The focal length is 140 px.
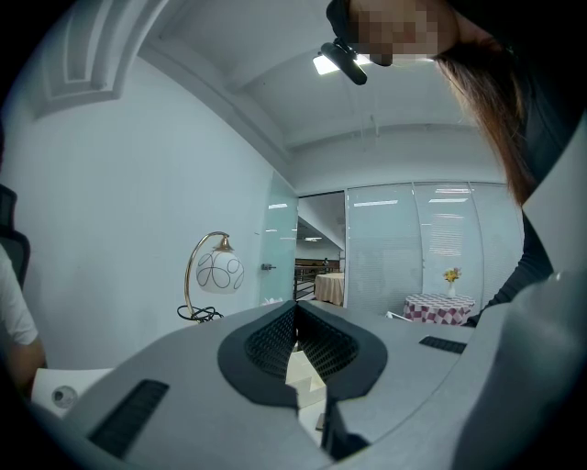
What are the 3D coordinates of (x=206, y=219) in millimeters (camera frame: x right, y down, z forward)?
(-748, -130, 1068)

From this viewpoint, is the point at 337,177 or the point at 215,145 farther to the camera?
the point at 337,177

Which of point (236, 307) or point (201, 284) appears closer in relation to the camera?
point (201, 284)

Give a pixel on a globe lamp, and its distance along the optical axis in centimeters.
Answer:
(217, 272), 30.7 centimeters

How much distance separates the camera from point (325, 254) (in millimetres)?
3671

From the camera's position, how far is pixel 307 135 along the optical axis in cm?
222.6

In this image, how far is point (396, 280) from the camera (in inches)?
61.24

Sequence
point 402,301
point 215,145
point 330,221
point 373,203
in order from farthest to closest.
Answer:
point 330,221 > point 373,203 > point 402,301 > point 215,145

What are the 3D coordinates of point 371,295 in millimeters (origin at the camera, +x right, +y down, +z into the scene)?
(1050, 824, 1671)

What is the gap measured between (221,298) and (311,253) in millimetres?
2961

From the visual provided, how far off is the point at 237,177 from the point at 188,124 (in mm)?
706

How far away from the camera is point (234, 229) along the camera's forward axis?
1328mm

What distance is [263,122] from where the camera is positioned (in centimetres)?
191.0

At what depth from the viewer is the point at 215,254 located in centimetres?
33.0

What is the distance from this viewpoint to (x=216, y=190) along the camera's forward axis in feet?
3.790

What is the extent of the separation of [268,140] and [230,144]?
1.097m

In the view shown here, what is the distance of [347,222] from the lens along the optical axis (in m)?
2.046

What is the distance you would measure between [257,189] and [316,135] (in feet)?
5.243
